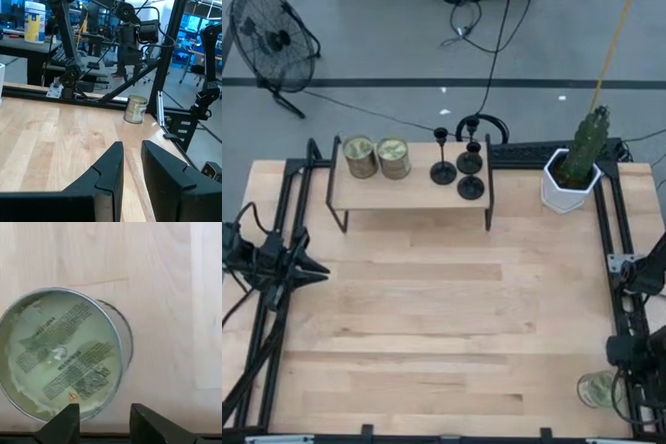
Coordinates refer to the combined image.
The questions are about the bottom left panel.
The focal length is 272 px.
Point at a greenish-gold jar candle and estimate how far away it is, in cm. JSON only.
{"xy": [58, 366], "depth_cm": 16.0}
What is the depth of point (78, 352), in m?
0.155
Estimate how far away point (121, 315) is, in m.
0.226
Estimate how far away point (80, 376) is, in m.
0.158
